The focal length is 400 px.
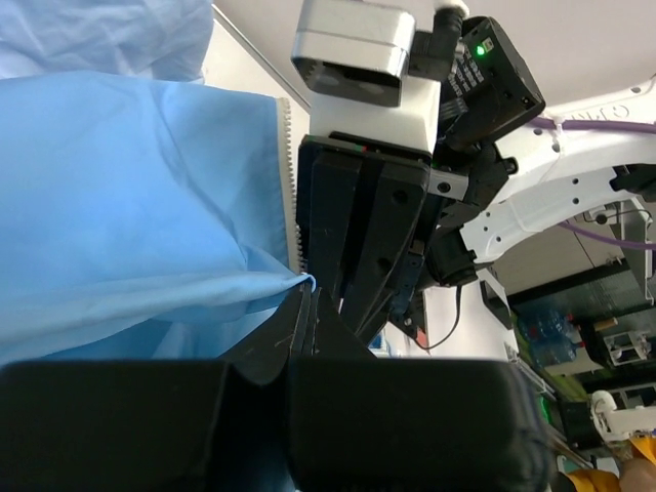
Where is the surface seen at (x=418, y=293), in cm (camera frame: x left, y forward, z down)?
(-15.5, 68.7, 7.5)

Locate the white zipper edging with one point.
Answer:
[290, 164]

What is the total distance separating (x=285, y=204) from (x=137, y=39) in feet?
0.495

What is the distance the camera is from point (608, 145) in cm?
31.9

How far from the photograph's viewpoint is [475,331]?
0.843 meters

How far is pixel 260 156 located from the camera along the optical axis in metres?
0.204

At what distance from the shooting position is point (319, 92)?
0.171 m

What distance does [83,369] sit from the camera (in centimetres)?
3.3

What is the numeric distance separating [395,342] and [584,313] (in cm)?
409.2

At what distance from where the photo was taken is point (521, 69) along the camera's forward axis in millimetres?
213

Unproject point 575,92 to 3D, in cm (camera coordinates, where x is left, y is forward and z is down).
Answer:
(-42.3, 68.0, -26.8)

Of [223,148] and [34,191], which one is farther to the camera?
[223,148]

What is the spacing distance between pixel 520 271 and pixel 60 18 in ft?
13.019

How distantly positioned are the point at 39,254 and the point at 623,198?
499mm

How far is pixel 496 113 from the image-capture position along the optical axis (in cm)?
22.1

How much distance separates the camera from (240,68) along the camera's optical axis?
22.24 inches

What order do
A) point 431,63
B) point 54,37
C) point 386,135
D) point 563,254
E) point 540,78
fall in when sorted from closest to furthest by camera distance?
point 431,63
point 386,135
point 54,37
point 540,78
point 563,254

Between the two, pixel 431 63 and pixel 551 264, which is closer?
pixel 431 63
